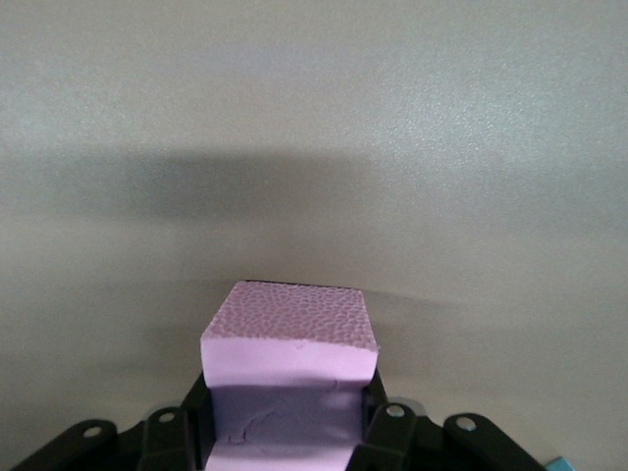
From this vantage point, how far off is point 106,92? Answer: Around 17 centimeters.
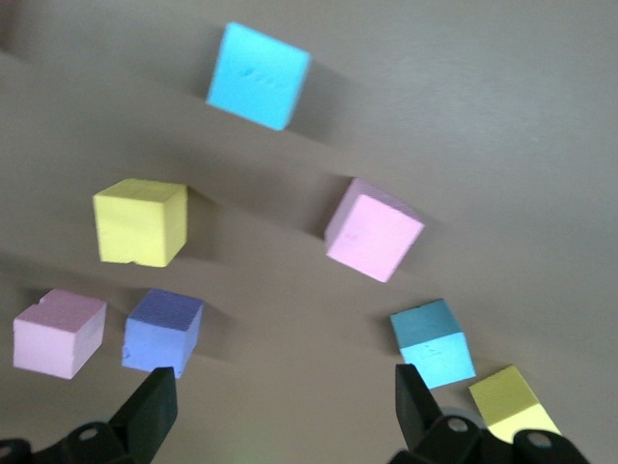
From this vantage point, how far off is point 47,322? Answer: Around 37 centimeters.
